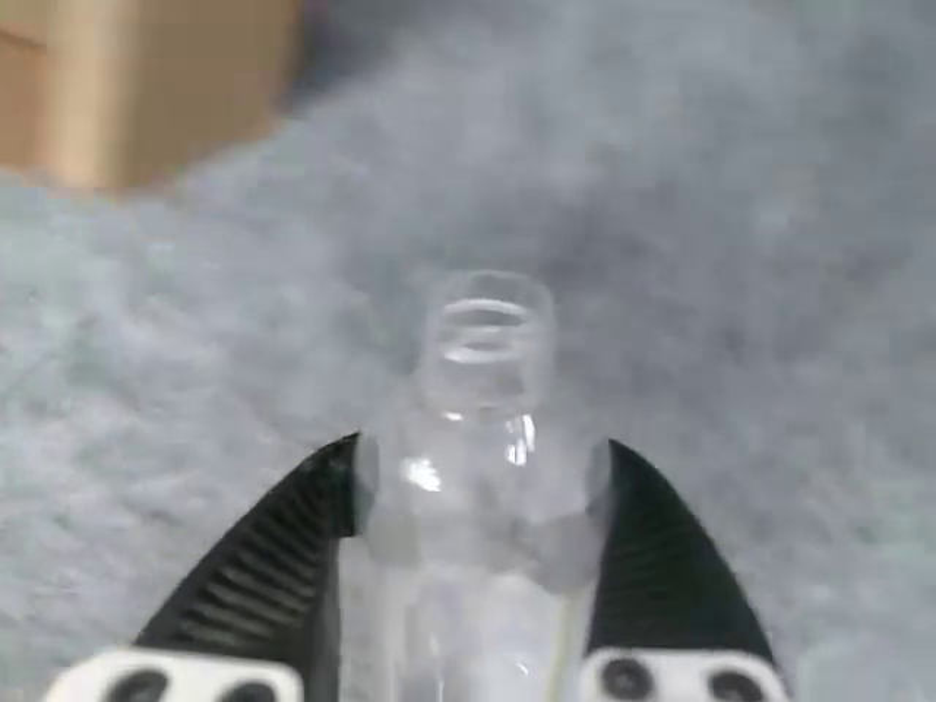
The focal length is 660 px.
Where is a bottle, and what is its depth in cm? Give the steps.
Position in the image: (483, 474)
Edges: (357, 487), (609, 487)
Span in the image = 609 − 357 = 252 px
Real span ≈ 4.6 cm
Distance from the camera = focal length × real span / span in the image = 660 × 4.6 / 252 = 12.0 cm
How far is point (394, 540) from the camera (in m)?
0.13
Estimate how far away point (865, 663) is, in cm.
16.5
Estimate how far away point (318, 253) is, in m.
0.12
